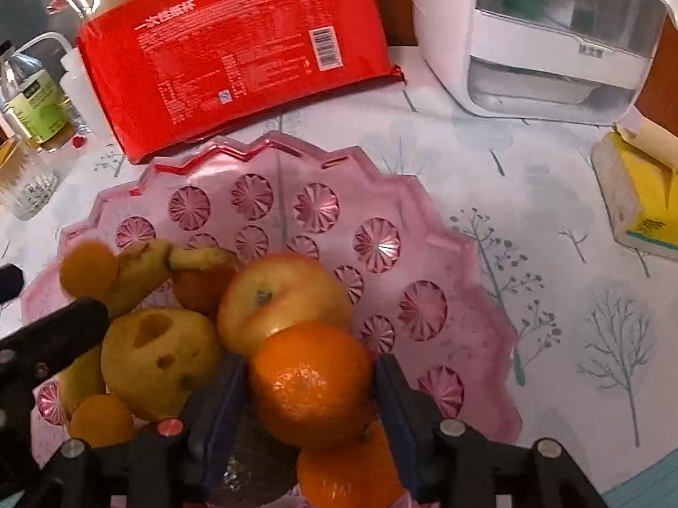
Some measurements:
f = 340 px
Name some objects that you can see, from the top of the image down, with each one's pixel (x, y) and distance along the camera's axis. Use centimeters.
1. red yellow apple: [274, 293], 15.2 cm
2. yellow pear: [152, 359], 14.4 cm

